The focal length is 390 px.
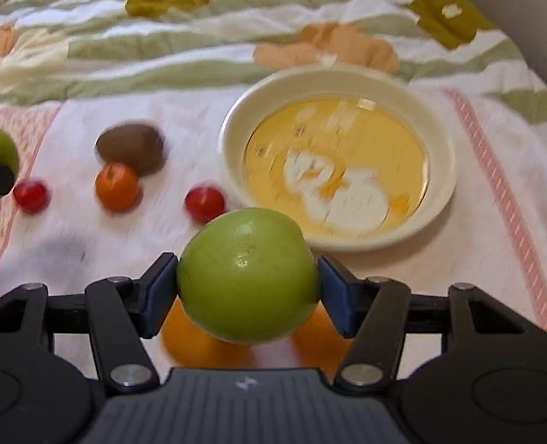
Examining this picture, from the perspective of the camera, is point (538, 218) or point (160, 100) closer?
point (538, 218)

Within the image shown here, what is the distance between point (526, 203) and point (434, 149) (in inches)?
4.17

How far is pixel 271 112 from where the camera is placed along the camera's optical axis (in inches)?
14.40

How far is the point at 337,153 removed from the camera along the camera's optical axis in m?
0.342

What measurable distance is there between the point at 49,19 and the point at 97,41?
0.889ft

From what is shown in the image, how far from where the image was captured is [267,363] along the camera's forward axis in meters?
0.254

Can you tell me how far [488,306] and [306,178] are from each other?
25.4cm

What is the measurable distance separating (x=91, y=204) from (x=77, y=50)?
2.009 ft

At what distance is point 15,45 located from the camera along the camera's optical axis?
79.2cm

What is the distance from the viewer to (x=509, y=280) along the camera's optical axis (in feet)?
0.905

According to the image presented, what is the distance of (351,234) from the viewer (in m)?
0.299

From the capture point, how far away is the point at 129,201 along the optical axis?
1.035 feet

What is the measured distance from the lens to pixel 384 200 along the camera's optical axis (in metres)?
0.314

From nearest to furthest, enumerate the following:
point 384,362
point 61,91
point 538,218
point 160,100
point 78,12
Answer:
point 384,362
point 538,218
point 160,100
point 61,91
point 78,12

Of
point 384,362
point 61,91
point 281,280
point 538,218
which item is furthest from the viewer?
point 61,91

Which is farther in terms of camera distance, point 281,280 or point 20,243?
point 20,243

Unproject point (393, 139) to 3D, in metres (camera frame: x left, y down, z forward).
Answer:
(-0.111, -0.074, 0.346)

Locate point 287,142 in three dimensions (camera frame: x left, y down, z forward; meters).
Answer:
(-0.013, -0.071, 0.350)

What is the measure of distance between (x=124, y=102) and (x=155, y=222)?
17.7 centimetres

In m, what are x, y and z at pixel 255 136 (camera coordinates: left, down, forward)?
(0.017, -0.078, 0.354)

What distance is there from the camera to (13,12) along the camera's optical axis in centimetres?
91.0

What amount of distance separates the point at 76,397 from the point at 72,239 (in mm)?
294

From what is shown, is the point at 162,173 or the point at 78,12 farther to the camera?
the point at 78,12
